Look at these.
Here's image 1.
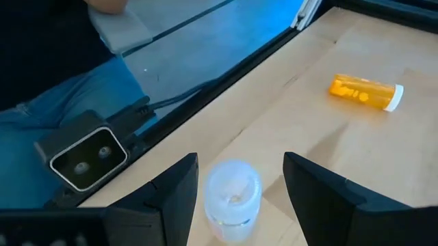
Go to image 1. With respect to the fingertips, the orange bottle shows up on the right side of the frame.
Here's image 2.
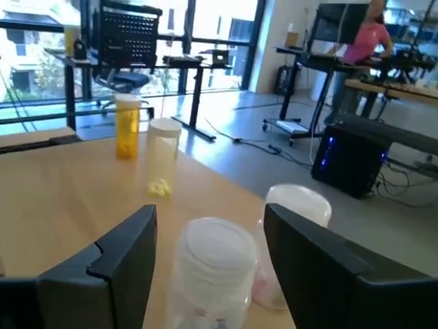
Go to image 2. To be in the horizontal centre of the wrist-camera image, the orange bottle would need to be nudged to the right.
